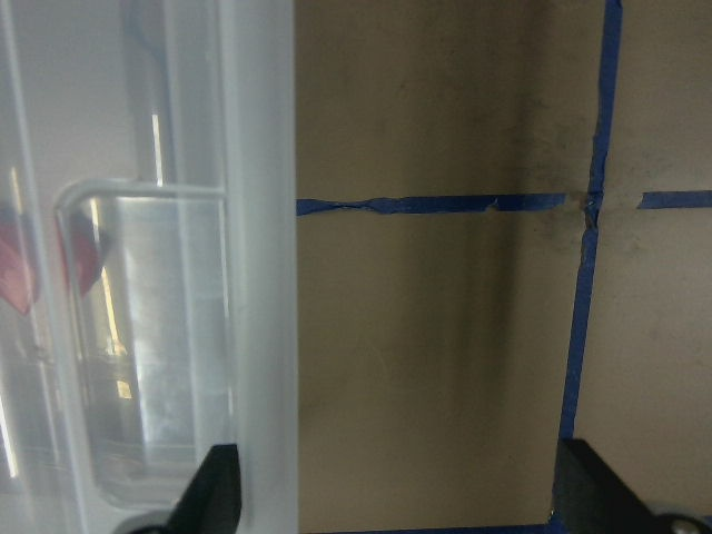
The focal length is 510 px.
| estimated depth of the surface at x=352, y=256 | 311 mm |
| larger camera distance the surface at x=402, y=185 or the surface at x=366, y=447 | the surface at x=366, y=447 |
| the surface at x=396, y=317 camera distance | 323 mm |
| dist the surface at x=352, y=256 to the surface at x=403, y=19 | 135 mm |
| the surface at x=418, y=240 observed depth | 310 mm |
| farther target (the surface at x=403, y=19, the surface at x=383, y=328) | the surface at x=383, y=328 |
